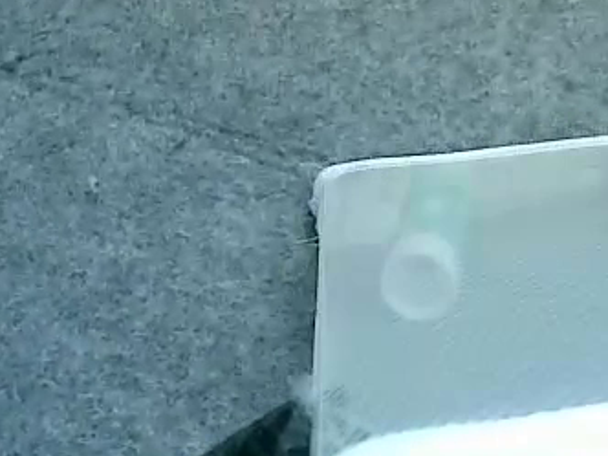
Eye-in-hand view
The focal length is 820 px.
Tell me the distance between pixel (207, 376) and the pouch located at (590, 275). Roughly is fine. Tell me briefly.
The pouch located at (590, 275) lies at a distance from pixel (207, 376) of about 13 cm.
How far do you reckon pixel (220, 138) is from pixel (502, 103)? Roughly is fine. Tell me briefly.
The segment joining pixel (220, 138) and pixel (502, 103) has a length of 10 cm.
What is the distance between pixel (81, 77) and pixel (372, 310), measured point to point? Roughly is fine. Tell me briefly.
The direct distance between pixel (81, 77) and pixel (372, 310) works out to 13 cm.
